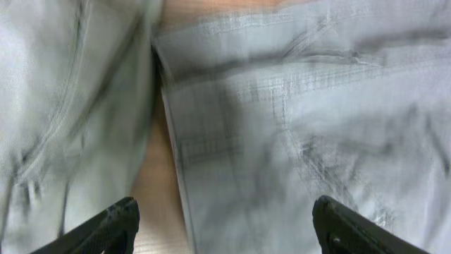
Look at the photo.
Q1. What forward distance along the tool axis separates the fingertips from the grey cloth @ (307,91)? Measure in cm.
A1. about 14.8 cm

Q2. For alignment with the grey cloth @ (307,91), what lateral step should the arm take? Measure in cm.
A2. right 8.0 cm

